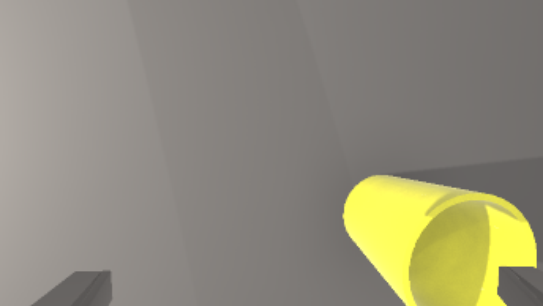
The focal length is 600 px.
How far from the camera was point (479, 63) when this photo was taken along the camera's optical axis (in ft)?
1.183

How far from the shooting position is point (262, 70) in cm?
33.2

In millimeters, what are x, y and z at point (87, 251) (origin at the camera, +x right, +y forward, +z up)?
(-98, 324, -52)

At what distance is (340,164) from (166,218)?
0.103 meters

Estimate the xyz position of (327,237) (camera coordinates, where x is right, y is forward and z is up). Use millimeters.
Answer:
(33, 354, -49)

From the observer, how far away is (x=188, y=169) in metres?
0.330

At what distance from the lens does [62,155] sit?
0.315 m

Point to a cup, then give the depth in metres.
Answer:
[442, 250], 0.327 metres

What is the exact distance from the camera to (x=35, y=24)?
11.92 inches

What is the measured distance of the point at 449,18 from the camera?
1.155 feet

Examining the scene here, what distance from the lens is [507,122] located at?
0.370 m

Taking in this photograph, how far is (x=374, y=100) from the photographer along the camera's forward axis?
0.349 meters
